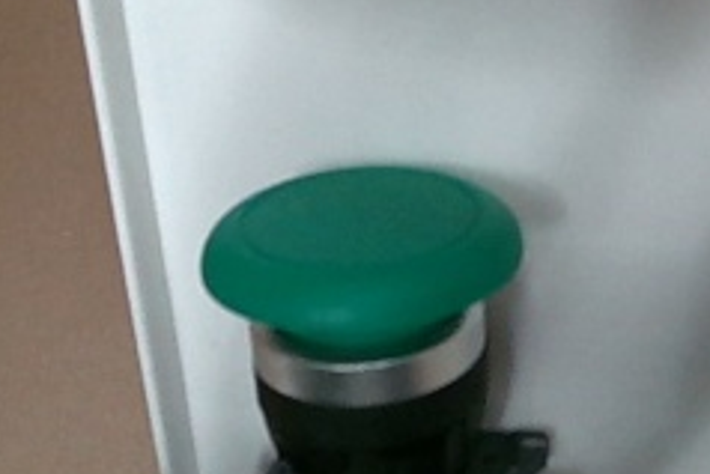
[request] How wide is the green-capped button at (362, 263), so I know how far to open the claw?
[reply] 38mm
